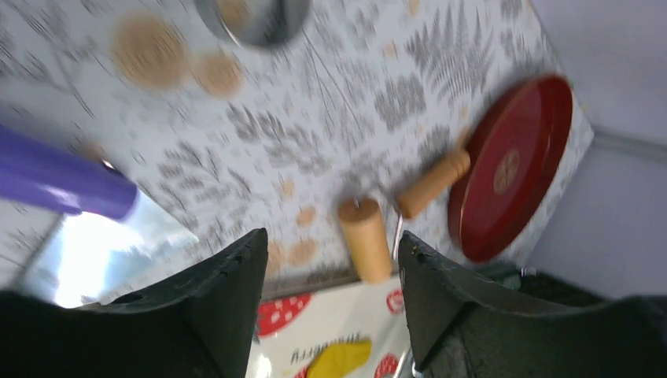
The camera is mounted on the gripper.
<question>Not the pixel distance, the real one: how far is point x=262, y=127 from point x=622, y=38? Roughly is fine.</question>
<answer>Looks like 45 cm.</answer>
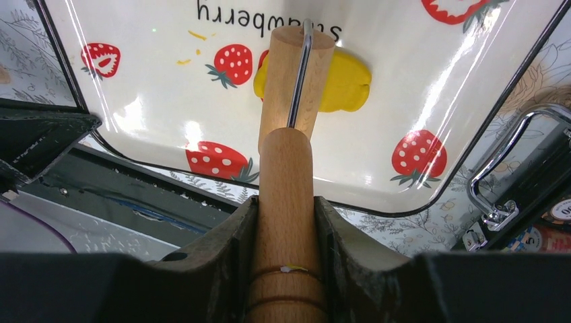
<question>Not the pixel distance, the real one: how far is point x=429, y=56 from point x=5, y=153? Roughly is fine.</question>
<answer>Looks like 35 cm.</answer>
